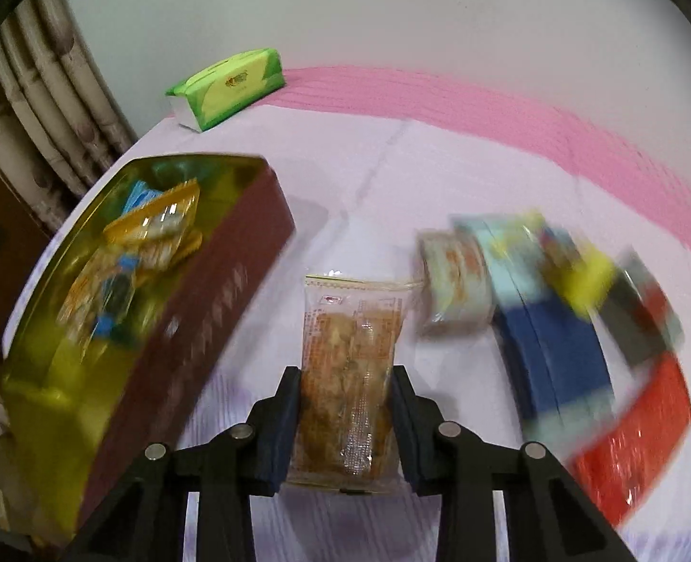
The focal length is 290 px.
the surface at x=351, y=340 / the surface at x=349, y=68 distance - 15.2in
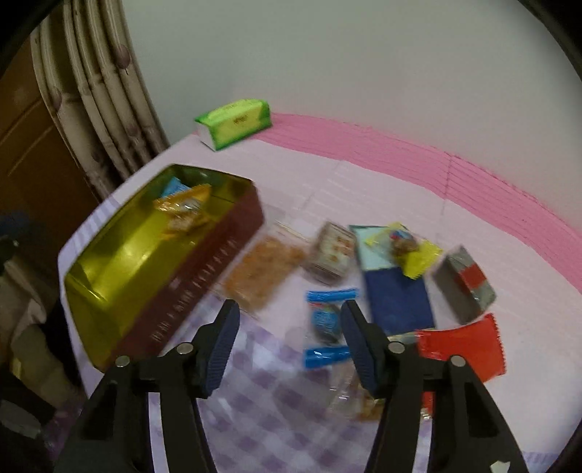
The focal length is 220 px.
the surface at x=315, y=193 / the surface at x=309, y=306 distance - 5.6in
